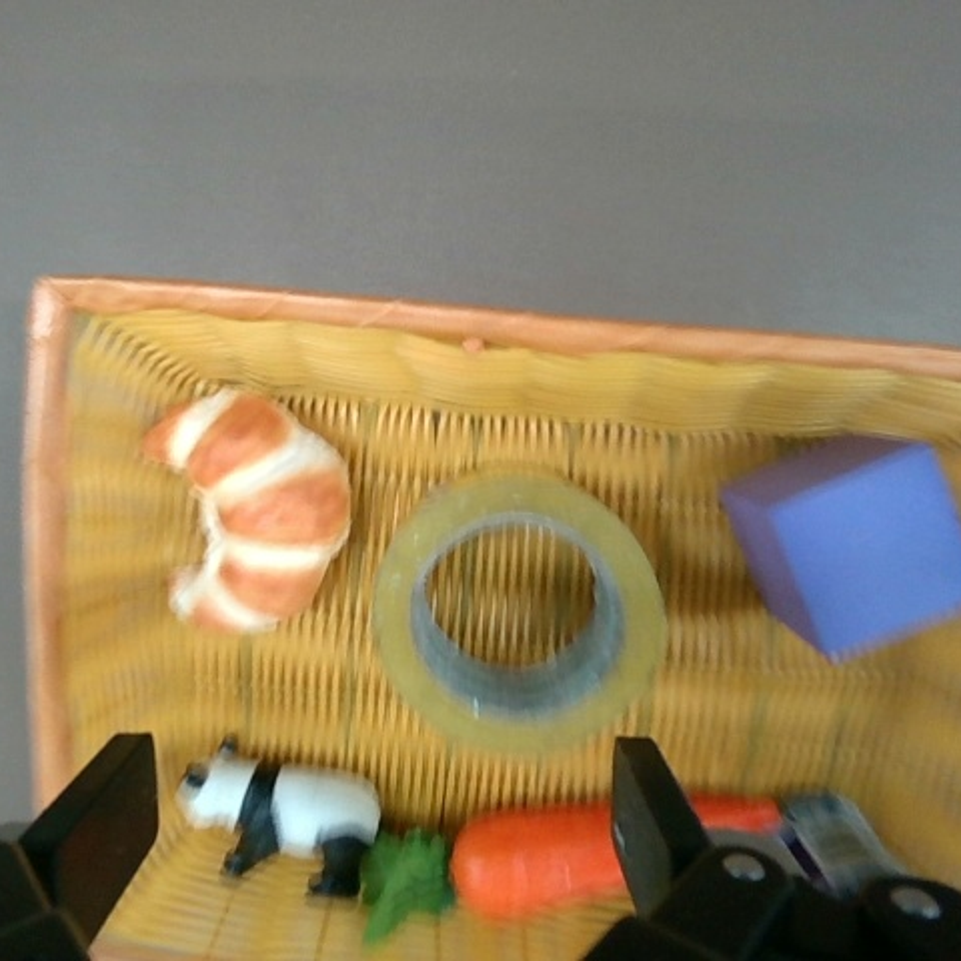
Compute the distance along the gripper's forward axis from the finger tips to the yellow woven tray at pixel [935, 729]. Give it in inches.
6.2
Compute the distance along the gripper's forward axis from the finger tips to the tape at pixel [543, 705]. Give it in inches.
5.6
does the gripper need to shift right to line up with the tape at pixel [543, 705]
yes
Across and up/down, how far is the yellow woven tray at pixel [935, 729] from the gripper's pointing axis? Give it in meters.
right by 0.222 / down by 0.053
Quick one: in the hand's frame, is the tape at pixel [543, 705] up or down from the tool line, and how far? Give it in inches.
down by 1.5
